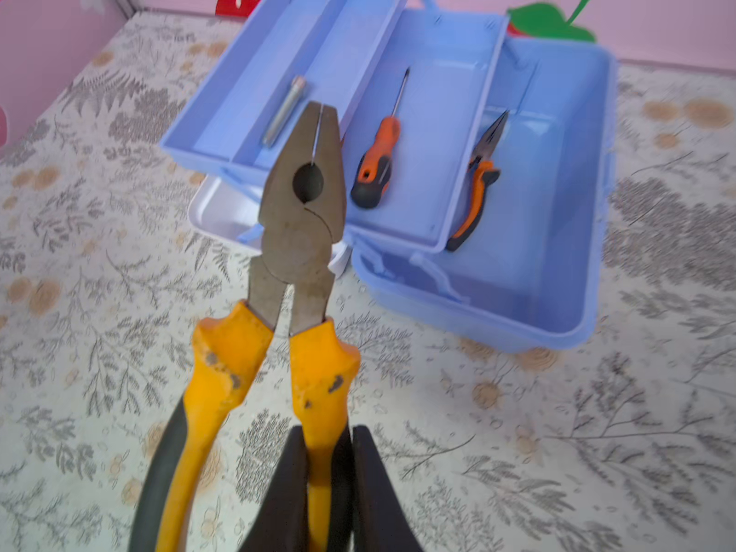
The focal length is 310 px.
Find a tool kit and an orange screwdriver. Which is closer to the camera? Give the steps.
Tool kit: at (509, 290), depth: about 27.2 cm
Orange screwdriver: at (374, 169), depth: about 22.6 cm
Compare the depths: 22.6 < 27.2
Closer: orange screwdriver
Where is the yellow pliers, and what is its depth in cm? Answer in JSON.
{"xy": [325, 361], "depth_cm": 8.6}
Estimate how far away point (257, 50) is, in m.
0.268
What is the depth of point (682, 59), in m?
0.351
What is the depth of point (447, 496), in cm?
22.2
